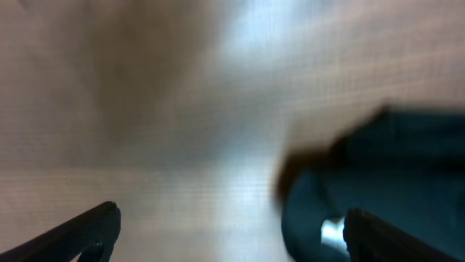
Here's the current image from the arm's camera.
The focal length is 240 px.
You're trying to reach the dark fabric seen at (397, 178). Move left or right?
right
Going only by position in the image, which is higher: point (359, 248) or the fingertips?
The fingertips.
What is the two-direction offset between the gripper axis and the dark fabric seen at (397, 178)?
Right by 13.6 centimeters, down by 4.7 centimeters.
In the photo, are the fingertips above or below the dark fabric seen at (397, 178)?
Below.
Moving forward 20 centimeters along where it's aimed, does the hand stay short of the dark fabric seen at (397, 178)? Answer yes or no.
No.
